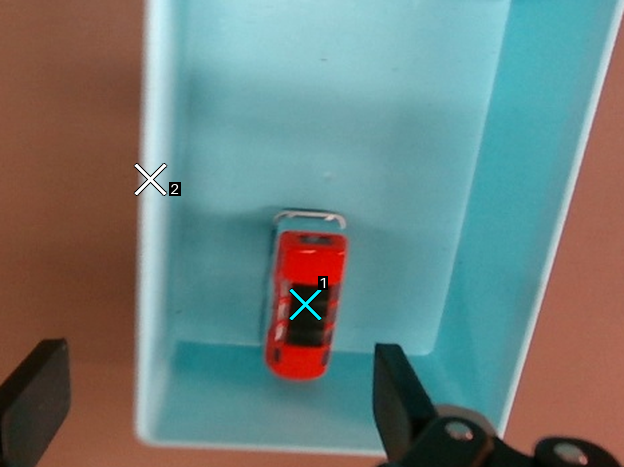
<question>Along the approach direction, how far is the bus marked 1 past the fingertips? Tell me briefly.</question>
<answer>I'd say 0.18 m.</answer>
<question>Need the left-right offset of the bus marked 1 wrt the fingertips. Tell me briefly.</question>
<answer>My estimate is 0.04 m right.</answer>
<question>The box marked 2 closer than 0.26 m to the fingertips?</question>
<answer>yes</answer>
